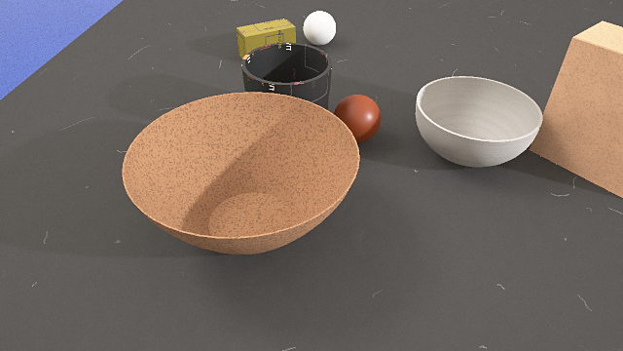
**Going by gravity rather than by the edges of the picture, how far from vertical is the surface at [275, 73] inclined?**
3 degrees

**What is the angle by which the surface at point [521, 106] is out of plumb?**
8 degrees

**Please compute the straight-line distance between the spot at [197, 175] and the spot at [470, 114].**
0.259m

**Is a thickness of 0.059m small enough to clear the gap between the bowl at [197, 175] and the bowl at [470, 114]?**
Yes

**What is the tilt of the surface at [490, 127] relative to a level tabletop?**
42 degrees

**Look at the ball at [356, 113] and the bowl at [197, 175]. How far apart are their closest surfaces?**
0.056m

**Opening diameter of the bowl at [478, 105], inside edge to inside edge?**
0.098m

